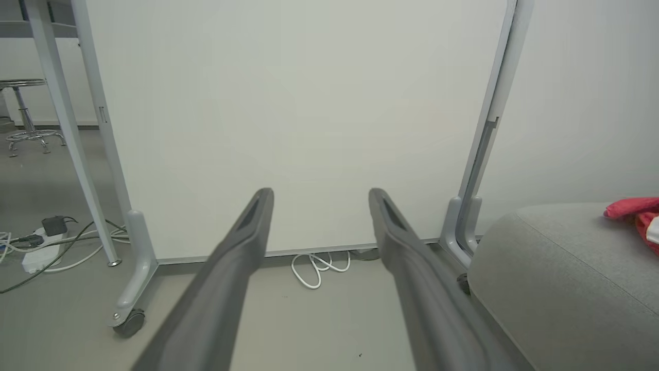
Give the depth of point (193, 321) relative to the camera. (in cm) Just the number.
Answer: 5.6
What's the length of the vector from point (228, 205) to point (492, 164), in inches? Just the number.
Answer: 32.1
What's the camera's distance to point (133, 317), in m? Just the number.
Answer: 0.579
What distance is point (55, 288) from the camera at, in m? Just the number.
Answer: 0.683
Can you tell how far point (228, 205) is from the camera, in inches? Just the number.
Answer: 27.2
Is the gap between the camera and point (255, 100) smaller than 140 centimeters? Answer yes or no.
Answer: Yes
